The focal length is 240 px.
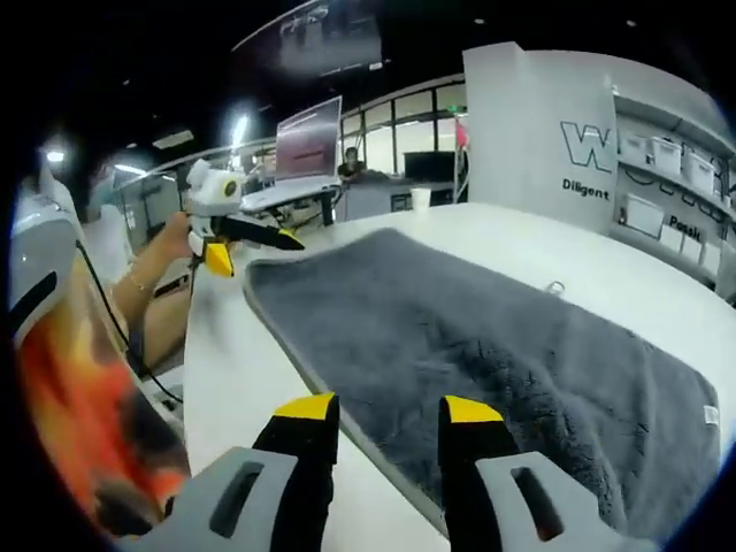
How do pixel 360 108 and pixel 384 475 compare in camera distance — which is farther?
pixel 360 108

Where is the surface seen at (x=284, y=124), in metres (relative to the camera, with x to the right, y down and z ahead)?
(-0.325, -0.544, 0.637)

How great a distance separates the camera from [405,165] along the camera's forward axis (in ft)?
12.121

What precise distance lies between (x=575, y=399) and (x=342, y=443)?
0.191 metres

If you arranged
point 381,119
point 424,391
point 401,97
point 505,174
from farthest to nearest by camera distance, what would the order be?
1. point 381,119
2. point 401,97
3. point 505,174
4. point 424,391

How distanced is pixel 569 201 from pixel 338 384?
2.719 metres

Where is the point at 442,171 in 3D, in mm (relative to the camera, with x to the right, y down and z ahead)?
(872, -1652, 3152)

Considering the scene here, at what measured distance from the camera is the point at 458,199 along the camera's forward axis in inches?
102.43

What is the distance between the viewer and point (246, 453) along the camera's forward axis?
57mm

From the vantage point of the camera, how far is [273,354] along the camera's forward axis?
228mm

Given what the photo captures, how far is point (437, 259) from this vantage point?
41.6 cm

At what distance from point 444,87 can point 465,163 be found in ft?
5.705

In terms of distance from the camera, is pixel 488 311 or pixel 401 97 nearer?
pixel 488 311

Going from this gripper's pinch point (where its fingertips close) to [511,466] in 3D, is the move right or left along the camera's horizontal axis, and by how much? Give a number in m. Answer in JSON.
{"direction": "right", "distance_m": 0.029}

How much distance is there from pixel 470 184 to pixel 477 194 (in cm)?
15.2

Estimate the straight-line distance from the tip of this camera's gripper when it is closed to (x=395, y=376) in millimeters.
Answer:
73

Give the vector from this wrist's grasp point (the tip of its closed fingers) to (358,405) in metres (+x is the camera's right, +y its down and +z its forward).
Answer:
(-0.029, 0.036, 0.044)

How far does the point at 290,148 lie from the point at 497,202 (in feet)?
8.096

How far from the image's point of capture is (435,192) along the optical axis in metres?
2.585

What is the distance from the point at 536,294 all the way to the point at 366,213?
2330 millimetres

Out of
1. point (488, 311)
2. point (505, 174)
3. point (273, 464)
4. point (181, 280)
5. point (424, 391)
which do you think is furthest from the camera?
point (505, 174)

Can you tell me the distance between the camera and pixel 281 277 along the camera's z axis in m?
0.384

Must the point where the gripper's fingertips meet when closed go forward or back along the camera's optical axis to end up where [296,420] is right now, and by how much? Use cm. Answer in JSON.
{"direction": "back", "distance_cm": 4.7}

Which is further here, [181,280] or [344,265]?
[181,280]

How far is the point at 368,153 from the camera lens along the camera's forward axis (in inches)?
179.80

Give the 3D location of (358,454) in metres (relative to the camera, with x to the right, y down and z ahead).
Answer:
(-0.016, 0.113, 0.135)

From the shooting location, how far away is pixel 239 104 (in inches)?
133.29
